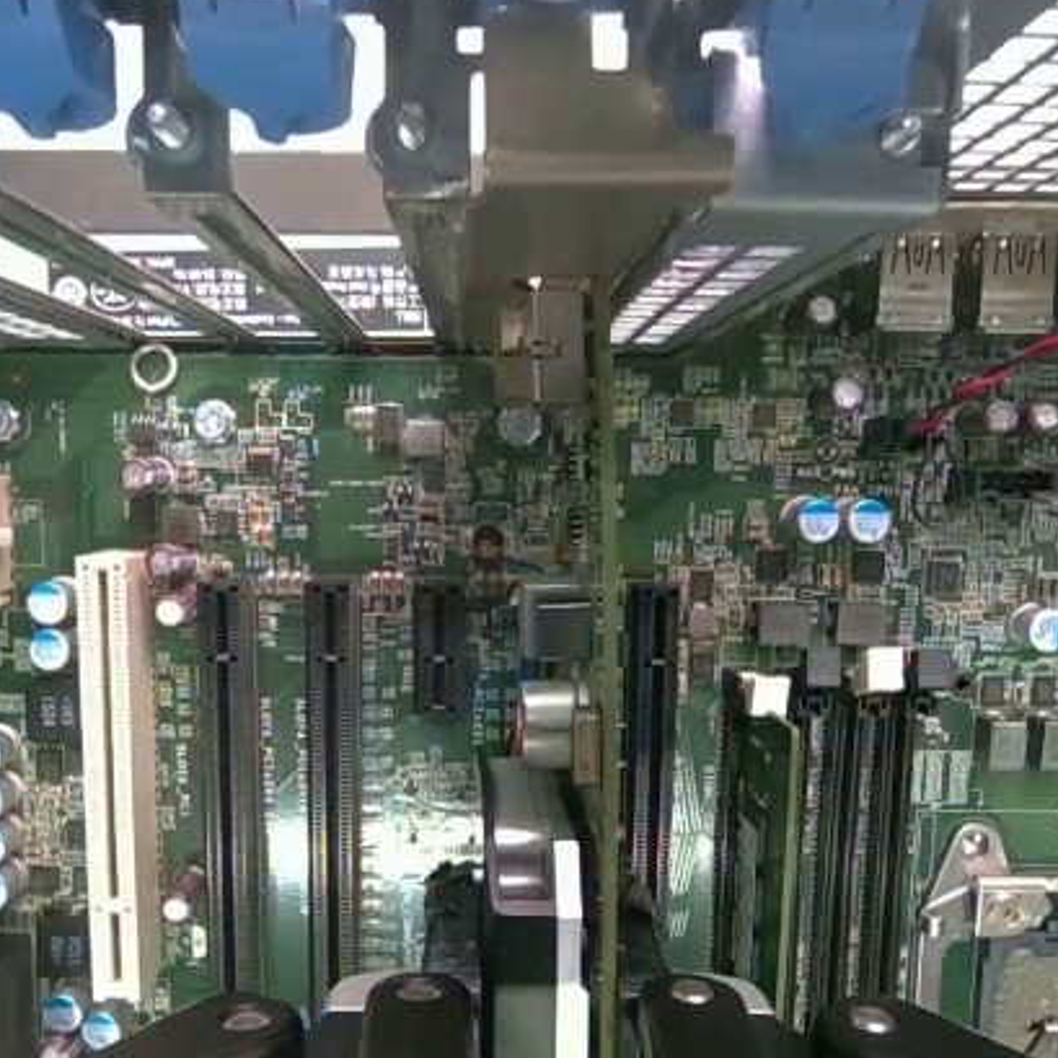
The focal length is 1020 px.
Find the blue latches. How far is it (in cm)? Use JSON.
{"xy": [254, 45], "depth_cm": 7.3}
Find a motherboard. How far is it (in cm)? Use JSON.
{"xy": [309, 453], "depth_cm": 19.6}
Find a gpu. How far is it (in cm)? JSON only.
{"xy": [536, 976], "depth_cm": 11.9}
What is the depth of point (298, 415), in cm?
19.5
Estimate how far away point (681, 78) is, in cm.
8.3
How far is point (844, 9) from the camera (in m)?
0.071
